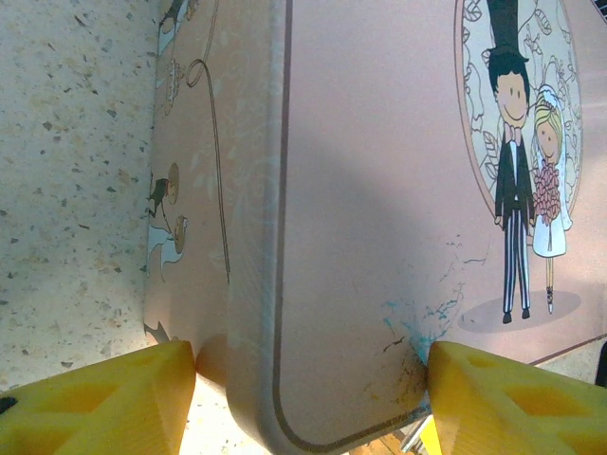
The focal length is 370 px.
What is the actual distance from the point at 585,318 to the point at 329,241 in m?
0.152

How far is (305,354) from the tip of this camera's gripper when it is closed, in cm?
2.0

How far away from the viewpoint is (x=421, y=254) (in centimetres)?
9.8

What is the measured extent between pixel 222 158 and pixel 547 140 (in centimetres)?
12.9

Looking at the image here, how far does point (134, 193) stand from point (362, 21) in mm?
94

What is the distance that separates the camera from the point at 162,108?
127mm

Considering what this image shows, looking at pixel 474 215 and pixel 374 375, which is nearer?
pixel 374 375

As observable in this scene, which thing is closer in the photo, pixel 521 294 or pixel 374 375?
pixel 374 375

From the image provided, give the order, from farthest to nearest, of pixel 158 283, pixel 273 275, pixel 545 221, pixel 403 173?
pixel 545 221, pixel 158 283, pixel 403 173, pixel 273 275

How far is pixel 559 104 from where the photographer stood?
151 mm

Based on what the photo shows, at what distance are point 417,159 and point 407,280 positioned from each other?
0.032 metres

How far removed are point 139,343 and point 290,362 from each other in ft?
0.265

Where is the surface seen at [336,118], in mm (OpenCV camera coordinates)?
(7, -24, 82)

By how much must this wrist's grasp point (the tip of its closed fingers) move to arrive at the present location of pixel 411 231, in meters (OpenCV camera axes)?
(0.027, -0.033, 0.003)

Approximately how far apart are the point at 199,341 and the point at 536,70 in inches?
6.03

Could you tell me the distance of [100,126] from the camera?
4.90 inches

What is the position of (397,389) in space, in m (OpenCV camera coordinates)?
(0.023, 0.040, 0.091)

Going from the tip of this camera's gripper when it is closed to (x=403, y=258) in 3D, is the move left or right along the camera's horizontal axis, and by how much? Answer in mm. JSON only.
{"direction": "right", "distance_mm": 24}

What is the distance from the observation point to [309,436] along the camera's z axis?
0.246 ft

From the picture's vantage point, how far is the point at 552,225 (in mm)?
145

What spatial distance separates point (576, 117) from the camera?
0.161 meters

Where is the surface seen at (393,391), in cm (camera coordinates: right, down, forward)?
(2.2, 4.0, 9.0)

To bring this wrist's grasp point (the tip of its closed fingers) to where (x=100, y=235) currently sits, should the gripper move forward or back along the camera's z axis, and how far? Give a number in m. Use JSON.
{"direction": "forward", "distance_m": 0.030}

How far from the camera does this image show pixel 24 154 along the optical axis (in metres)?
0.111

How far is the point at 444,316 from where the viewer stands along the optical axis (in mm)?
103

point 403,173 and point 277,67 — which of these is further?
point 403,173

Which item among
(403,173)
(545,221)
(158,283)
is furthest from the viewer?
(545,221)
